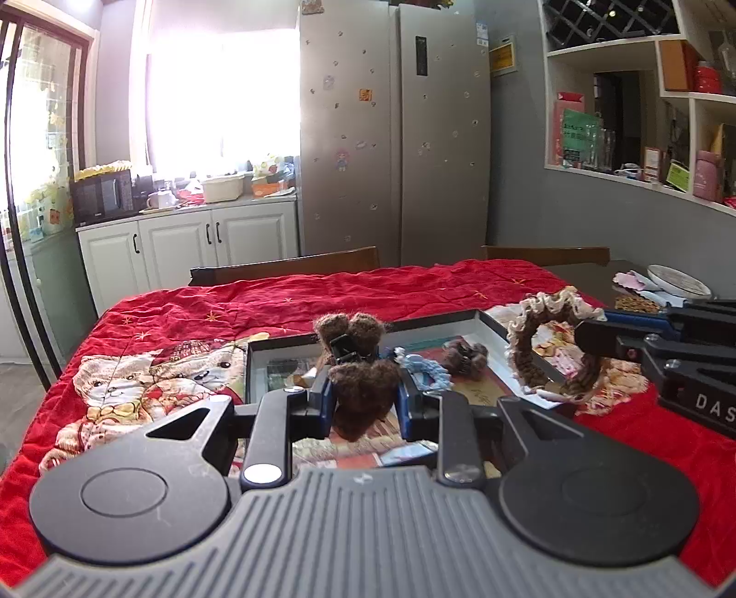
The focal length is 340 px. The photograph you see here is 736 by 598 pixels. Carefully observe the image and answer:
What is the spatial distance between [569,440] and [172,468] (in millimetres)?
86

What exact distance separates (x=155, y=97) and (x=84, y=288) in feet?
4.424

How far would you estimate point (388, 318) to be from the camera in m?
0.530

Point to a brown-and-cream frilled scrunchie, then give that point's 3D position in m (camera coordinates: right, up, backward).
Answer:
(552, 344), at (0.273, -0.076, -0.441)

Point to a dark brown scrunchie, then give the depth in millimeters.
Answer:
[465,357], 380 millimeters

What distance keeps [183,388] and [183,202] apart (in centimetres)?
170.7

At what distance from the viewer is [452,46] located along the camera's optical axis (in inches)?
49.85

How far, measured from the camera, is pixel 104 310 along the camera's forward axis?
1.684 metres

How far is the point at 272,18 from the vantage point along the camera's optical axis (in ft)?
5.379

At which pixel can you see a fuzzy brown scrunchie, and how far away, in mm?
(365, 397), 133 mm

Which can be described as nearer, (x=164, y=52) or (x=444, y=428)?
(x=444, y=428)

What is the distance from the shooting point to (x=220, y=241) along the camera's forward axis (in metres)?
1.724

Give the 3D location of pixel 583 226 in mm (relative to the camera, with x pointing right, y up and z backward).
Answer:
(840, 252, -1105)

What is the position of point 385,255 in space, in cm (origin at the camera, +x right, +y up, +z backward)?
(9.5, 17.1, -158.5)

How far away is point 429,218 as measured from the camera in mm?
1565

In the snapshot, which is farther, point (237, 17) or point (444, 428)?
point (237, 17)

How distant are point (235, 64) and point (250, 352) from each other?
217.1 centimetres

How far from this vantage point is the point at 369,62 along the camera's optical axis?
1.233m

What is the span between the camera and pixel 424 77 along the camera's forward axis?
4.283 feet

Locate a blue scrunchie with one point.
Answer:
[426,369]

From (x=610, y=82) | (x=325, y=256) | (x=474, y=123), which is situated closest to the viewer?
(x=325, y=256)

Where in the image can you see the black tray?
(495,325)
